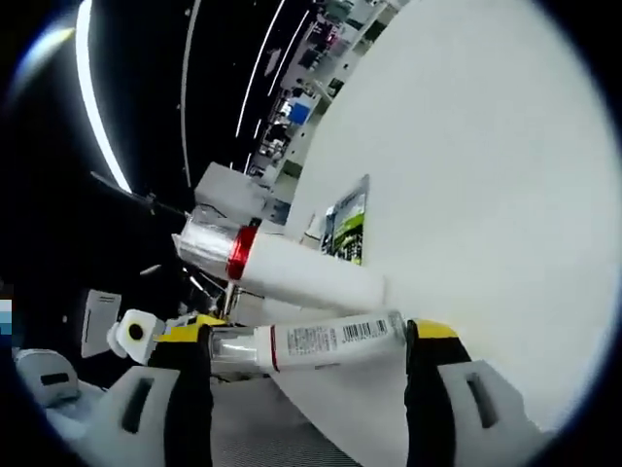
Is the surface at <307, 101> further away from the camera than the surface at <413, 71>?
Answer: yes
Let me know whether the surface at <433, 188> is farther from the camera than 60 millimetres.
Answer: yes
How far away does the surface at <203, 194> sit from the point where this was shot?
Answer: ~4062 millimetres
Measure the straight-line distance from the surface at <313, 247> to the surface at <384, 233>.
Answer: ~183 millimetres
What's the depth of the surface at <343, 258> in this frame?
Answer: ~253 millimetres
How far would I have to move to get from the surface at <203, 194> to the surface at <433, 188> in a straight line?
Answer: ~4679 millimetres
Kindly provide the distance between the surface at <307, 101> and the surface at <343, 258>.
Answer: ~3160 millimetres
